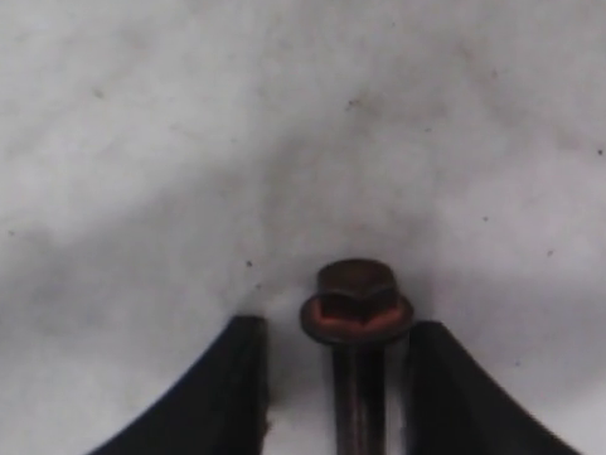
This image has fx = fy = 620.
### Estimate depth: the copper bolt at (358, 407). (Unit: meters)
0.111 m

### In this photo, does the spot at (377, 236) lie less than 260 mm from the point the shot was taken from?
yes

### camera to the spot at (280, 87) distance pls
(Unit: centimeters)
10.5 cm

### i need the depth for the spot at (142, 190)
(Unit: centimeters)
10.8 cm

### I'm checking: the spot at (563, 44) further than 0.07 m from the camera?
yes

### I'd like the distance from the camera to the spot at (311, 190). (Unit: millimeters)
111 mm

